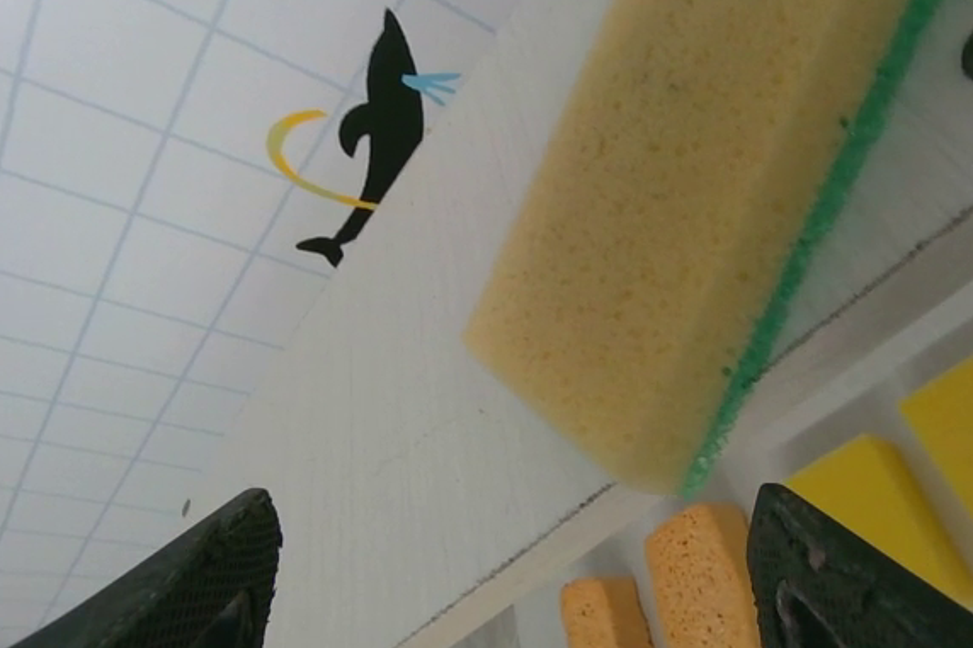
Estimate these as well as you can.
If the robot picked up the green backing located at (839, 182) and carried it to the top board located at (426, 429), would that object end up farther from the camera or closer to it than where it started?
farther
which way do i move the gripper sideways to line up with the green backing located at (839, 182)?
right
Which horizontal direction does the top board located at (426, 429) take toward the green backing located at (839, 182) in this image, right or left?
right
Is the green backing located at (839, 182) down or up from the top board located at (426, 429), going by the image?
up
